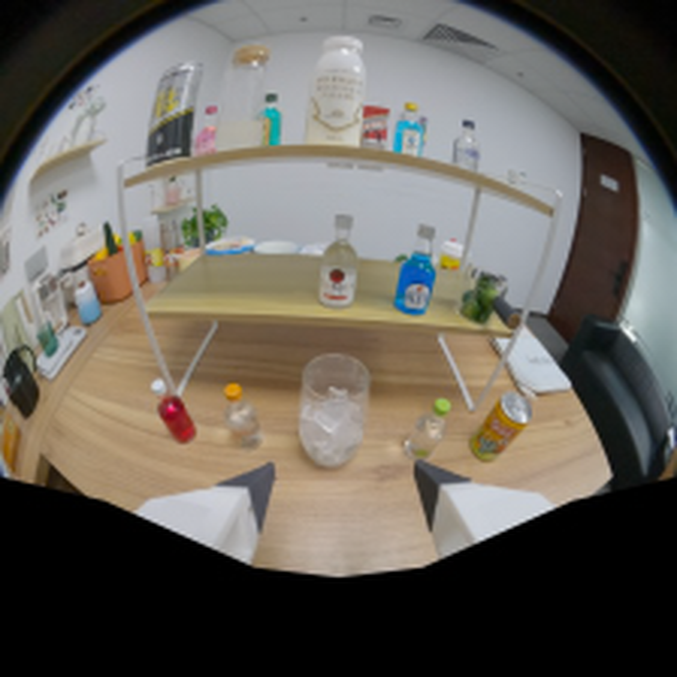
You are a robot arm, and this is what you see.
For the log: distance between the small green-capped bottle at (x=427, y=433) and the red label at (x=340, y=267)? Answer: Approximately 20.3 centimetres
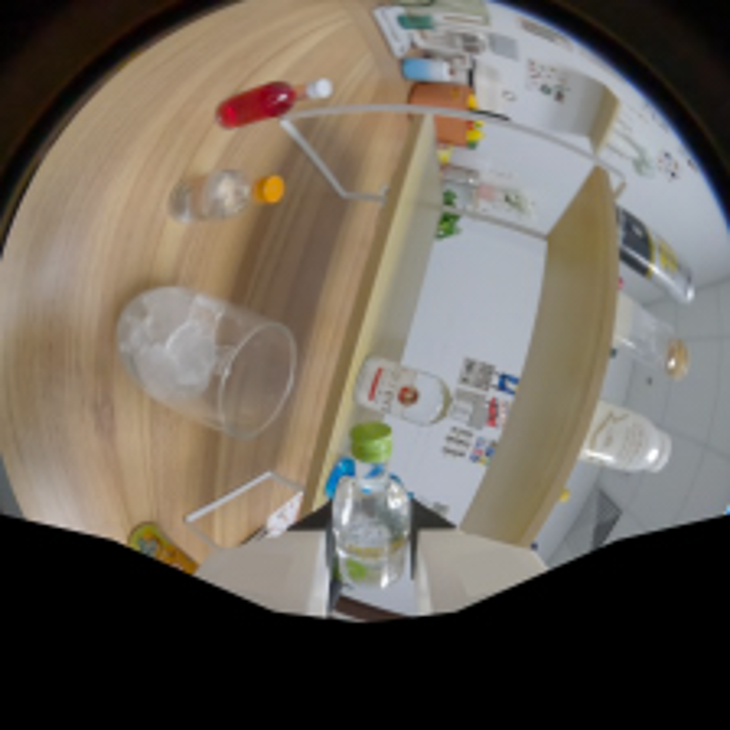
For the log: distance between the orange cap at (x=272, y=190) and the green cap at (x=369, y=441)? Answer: Approximately 15.0 centimetres
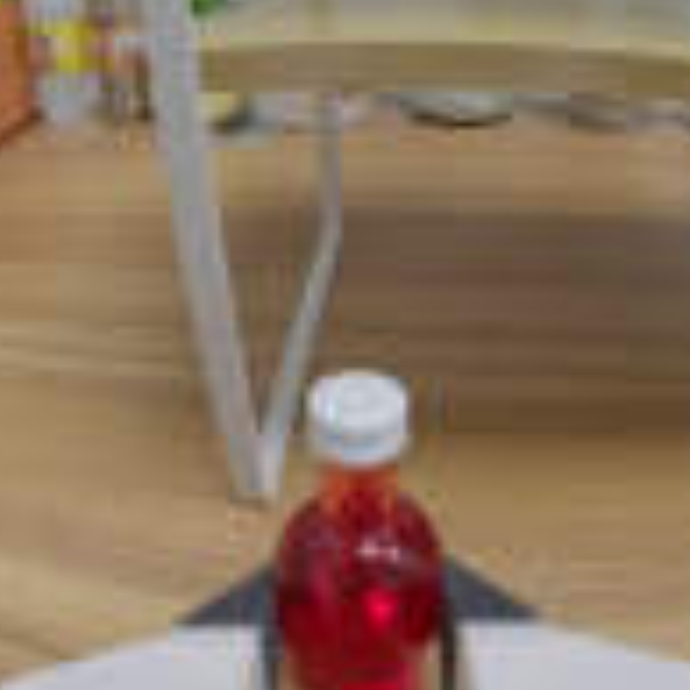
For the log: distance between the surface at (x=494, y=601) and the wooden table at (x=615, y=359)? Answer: Approximately 19.2 centimetres
